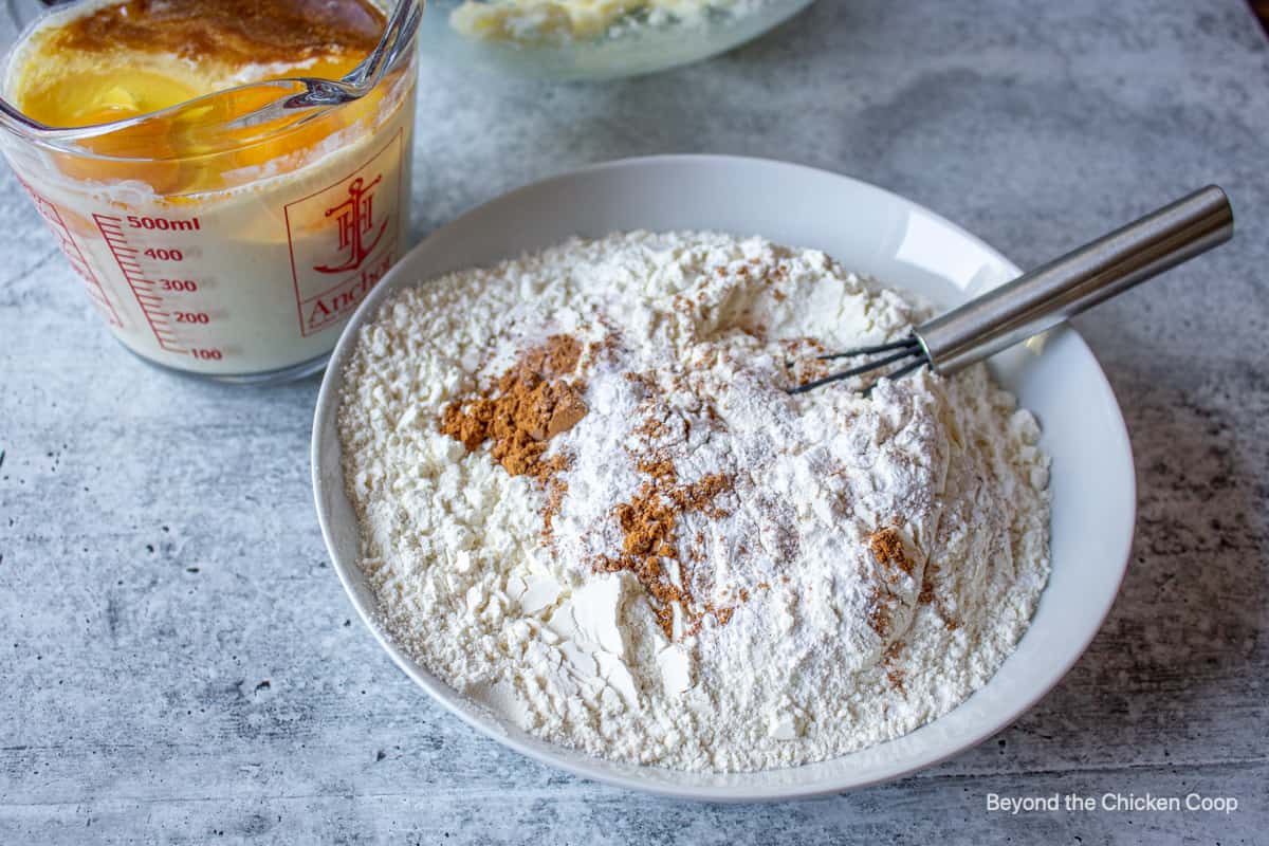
If I'm looking through this camera, how far away is the spot at pixel (1085, 447)? Reply in plain English. Approximately 0.506 m.
Note to self: check how much farther the white ceramic bowl seen at (870, 252) is from the camera than the pile of flour seen at (747, 567). Reply in plain English. About 0.093 m further away.
How far off is the spot at pixel (130, 688) from whoever took this picture? Reply in plain English. Its depth is about 0.495 m.
Say the depth of the spot at pixel (727, 108). Reply in plain English. About 0.659 m.
